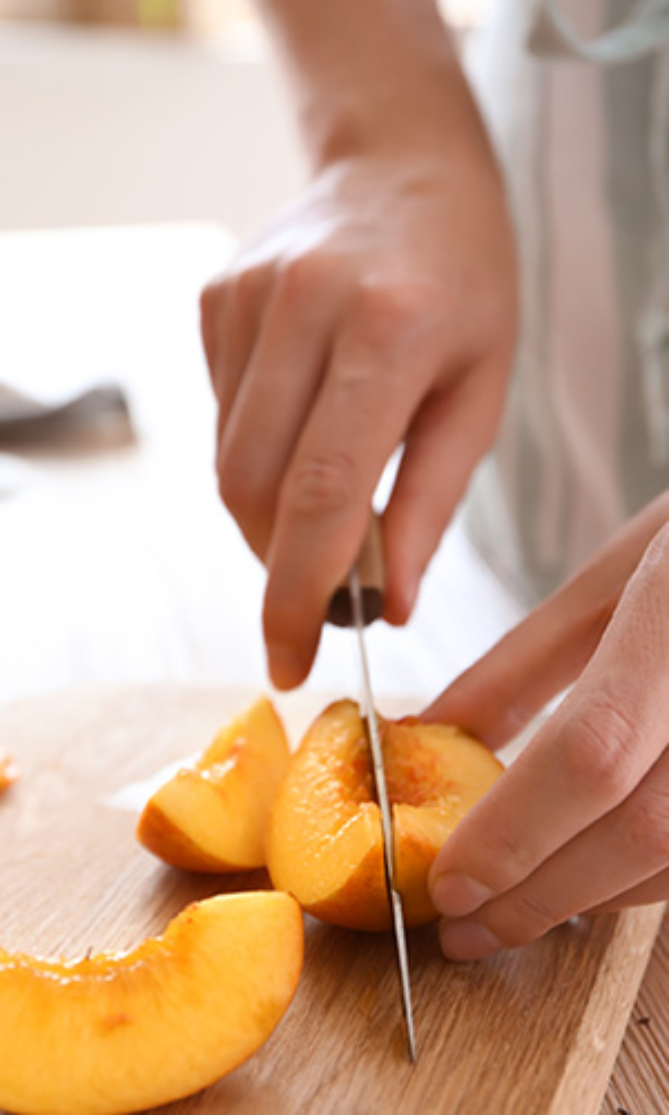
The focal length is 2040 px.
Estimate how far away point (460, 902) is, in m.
0.444
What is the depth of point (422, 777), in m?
0.493
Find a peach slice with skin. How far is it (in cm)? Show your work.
Position in the image: (353, 819)
Edges: (295, 895), (456, 728)
Size in pixels = sqrt((456 - 295)^2 + (895 - 728)^2) = 232 px
Real size ≈ 5.4 cm
Depth = focal length * real size / size in pixels = 2040 * 5.4 / 232 = 47.5 cm
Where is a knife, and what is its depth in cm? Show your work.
Position in the image: (360, 616)
Edges: (373, 518), (413, 1062)
Size in pixels = sqrt((413 - 373)^2 + (1062 - 518)^2) = 545 px
Real size ≈ 14.0 cm
Depth = focal length * real size / size in pixels = 2040 * 14.0 / 545 = 52.4 cm
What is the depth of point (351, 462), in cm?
51.0
